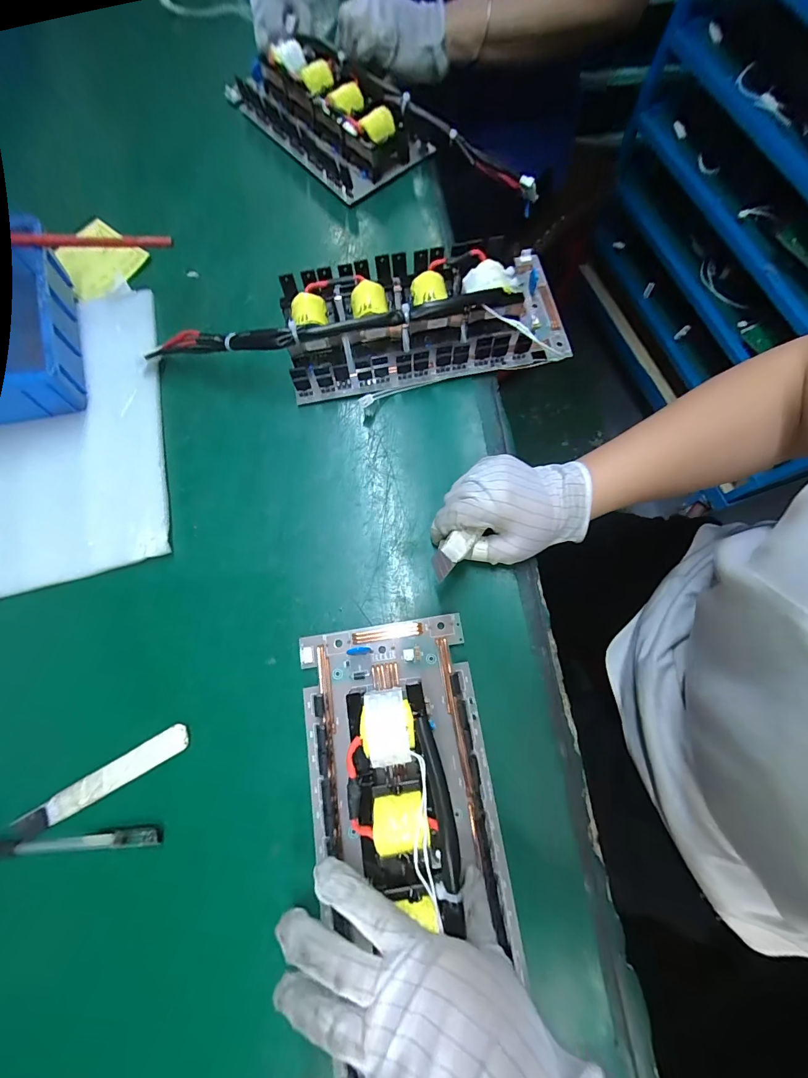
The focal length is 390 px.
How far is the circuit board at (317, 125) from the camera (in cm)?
49.0
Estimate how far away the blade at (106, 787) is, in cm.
31.1
